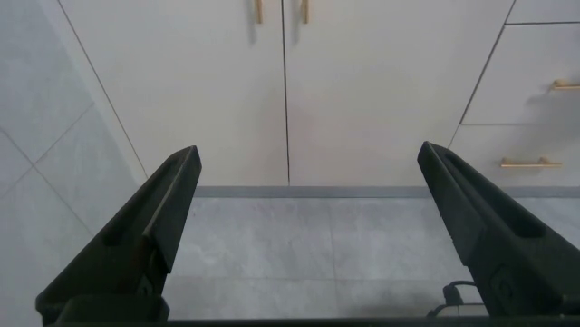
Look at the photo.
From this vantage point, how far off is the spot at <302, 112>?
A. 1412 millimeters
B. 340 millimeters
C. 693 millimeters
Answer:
C
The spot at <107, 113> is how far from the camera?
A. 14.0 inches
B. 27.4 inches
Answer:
B
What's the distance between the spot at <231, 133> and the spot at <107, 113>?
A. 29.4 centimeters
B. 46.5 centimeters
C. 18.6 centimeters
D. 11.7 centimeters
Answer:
A
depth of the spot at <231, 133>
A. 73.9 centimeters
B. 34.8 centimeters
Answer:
A
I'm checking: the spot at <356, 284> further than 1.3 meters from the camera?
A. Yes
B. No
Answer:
B
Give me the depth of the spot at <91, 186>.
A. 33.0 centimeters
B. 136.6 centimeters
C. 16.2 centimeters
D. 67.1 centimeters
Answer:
D
